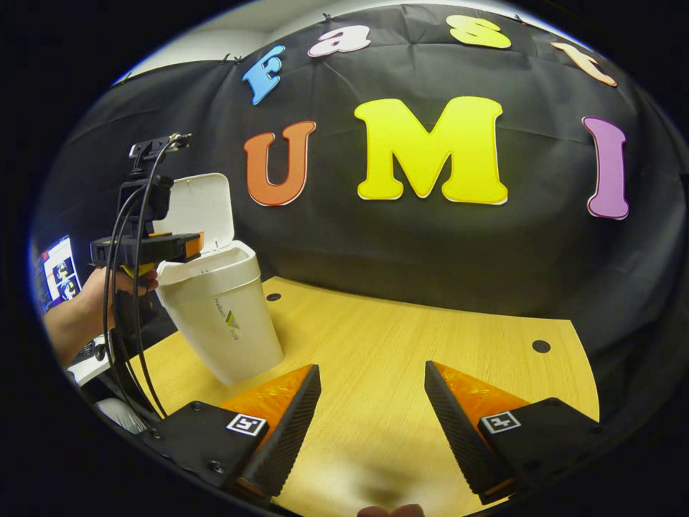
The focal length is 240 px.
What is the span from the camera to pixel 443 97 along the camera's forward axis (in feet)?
1.230

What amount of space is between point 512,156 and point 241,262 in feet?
1.906

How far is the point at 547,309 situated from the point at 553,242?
23.4 centimetres

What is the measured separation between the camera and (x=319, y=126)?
54.9 cm

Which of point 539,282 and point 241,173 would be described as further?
point 241,173

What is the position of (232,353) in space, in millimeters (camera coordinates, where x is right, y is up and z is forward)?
(-220, -201, 369)

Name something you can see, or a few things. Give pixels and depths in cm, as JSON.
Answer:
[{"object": "tabletop", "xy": [415, 337], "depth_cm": 49.6}, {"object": "bin", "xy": [222, 316], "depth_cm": 34.4}]

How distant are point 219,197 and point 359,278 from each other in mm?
460

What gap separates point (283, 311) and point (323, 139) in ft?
1.854

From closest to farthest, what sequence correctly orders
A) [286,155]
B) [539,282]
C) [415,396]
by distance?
[415,396] < [539,282] < [286,155]

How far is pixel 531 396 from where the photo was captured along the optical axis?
24.6cm

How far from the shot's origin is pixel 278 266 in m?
0.803

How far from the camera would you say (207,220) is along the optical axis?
47.7cm

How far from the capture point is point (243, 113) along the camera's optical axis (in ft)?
2.119

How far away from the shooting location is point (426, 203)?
48.4 centimetres

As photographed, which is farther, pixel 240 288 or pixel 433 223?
pixel 433 223

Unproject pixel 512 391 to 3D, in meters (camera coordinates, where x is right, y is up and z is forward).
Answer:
(0.309, -0.290, 0.277)

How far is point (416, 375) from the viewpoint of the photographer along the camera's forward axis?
0.382 meters
